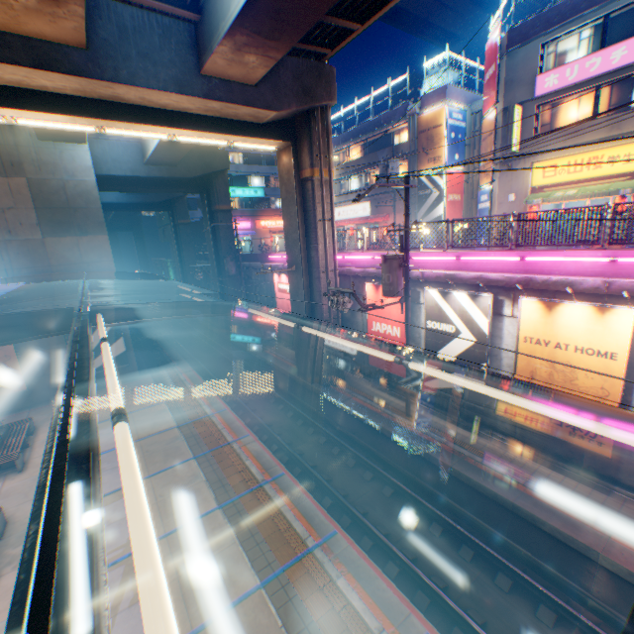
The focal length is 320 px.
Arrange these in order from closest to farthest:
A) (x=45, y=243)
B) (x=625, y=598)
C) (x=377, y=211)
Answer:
(x=625, y=598)
(x=45, y=243)
(x=377, y=211)

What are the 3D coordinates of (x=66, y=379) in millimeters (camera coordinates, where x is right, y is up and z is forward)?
(-1996, -502, 2529)

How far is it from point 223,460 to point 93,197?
16.4 meters

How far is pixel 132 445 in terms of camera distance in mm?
1764

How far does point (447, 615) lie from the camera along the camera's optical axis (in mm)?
7797

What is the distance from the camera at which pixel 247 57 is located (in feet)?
34.2

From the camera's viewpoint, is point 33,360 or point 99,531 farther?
point 33,360

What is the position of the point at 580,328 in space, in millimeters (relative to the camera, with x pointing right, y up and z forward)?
(7448, -323, 8977)

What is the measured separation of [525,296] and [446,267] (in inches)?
144

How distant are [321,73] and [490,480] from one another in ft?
56.2

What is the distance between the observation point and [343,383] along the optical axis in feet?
58.1

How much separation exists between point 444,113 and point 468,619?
97.4 ft

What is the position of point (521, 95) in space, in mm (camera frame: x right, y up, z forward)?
(11989, 12976, 18578)

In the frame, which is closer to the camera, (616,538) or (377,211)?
(616,538)

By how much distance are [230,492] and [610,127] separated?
2390 cm

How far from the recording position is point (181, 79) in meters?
10.8

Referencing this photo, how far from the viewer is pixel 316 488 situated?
12047mm

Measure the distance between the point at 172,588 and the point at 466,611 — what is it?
23.5 ft

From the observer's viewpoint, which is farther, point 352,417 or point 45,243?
point 45,243

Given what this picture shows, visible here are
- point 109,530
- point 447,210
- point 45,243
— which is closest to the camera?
point 109,530

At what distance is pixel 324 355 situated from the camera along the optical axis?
56.6ft

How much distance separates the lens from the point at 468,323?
38.4 feet

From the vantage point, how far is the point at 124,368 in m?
20.2
